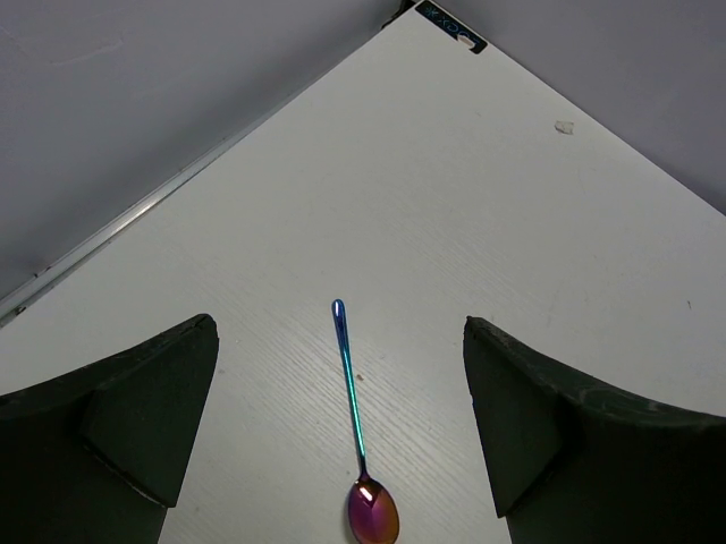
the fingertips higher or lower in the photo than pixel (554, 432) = higher
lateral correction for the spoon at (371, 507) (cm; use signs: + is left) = -1.9
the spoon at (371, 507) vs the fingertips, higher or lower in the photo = lower
